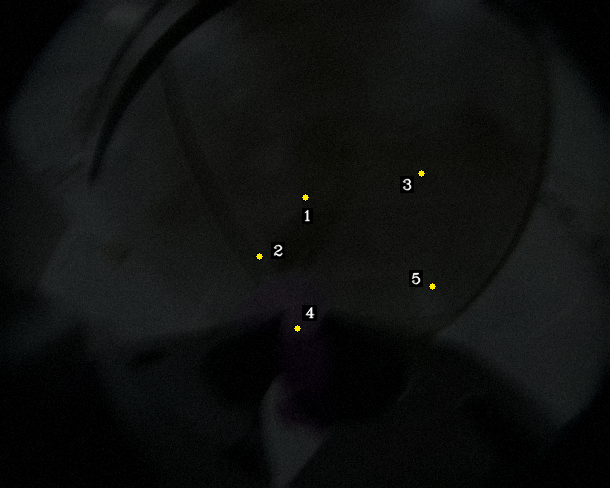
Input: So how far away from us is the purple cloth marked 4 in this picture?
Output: approx. 3.2 inches
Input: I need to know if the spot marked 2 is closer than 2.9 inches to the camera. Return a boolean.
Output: false
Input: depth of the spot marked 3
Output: approx. 3.4 inches
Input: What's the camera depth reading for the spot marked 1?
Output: approx. 4.6 inches
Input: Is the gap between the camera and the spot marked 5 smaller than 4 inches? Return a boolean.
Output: false
